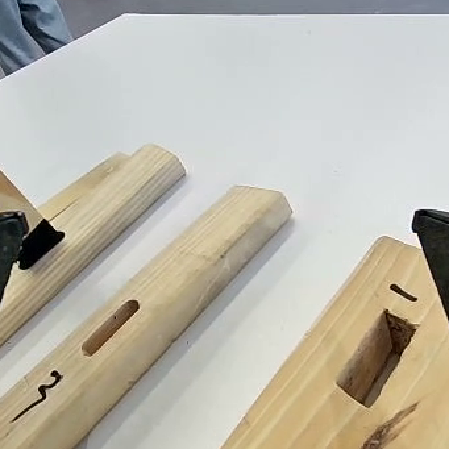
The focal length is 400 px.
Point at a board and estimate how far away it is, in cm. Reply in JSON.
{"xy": [24, 436], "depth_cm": 16.1}
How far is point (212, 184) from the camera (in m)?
0.288
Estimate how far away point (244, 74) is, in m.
0.408
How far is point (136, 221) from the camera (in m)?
0.281
